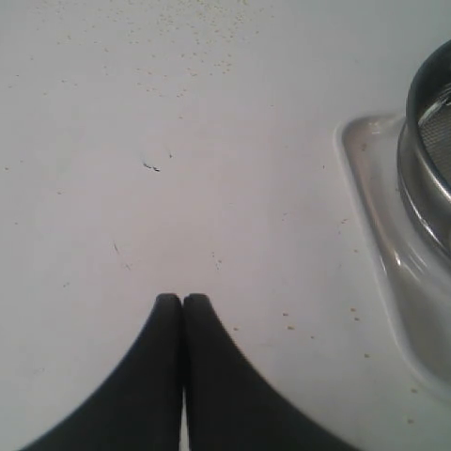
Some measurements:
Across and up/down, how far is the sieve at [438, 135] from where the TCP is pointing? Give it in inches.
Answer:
right by 6.5, up by 0.3
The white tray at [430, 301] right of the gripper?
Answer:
Yes.
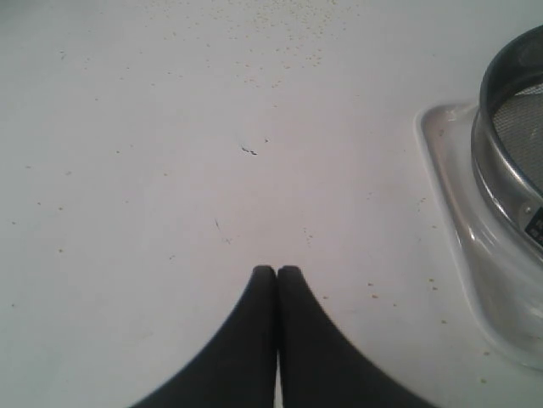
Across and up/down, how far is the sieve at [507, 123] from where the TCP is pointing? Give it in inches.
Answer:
right by 6.5, up by 0.3
